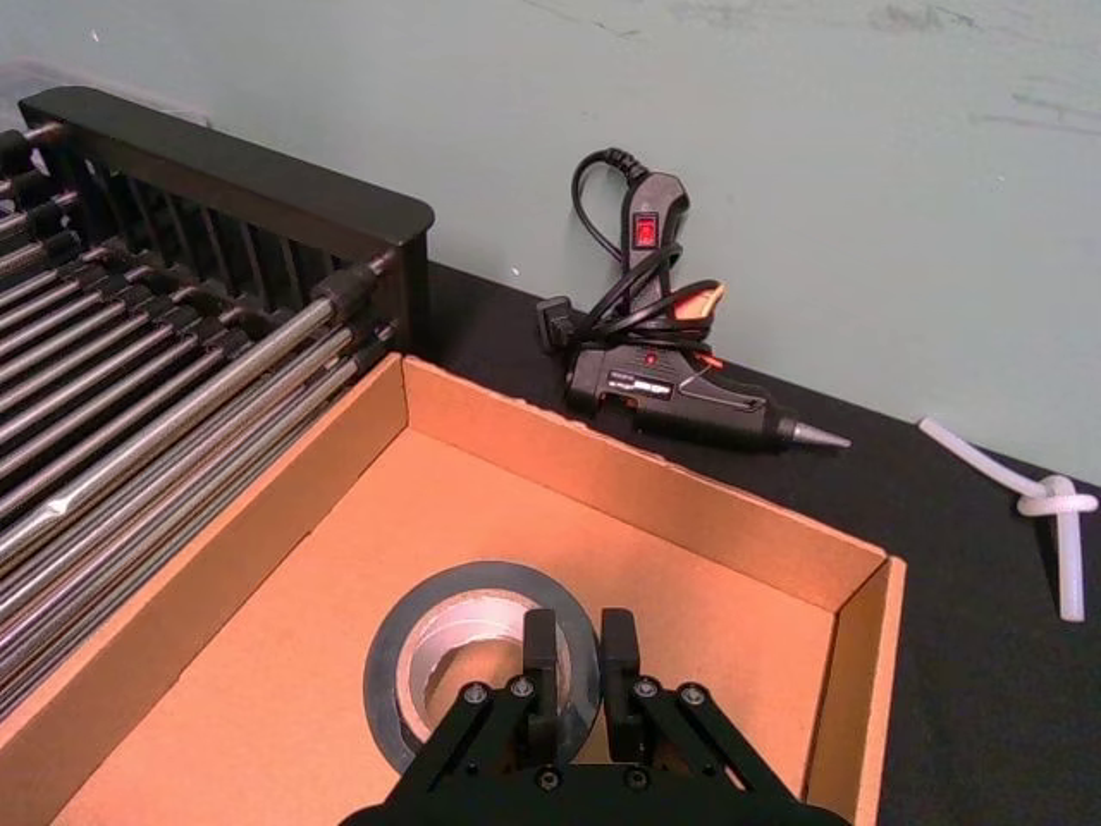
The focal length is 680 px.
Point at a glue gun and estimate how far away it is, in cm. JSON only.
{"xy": [666, 372], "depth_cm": 29.1}
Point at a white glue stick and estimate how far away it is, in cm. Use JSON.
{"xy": [1053, 510], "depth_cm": 26.9}
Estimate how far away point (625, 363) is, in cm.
29.3
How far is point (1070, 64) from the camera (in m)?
0.213
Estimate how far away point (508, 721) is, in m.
0.146
